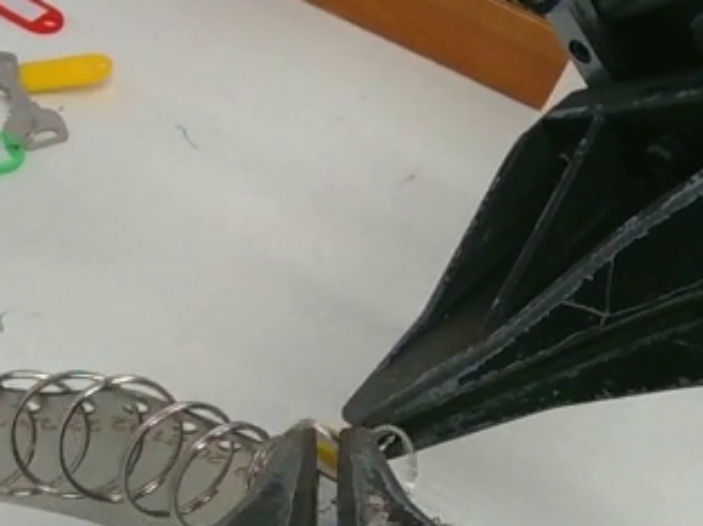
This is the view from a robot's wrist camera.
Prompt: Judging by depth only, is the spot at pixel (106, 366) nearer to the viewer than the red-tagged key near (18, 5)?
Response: Yes

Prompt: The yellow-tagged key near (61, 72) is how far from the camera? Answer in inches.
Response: 16.1 inches

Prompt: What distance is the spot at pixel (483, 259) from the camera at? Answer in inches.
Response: 7.4 inches

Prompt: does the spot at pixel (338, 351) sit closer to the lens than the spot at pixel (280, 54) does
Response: Yes

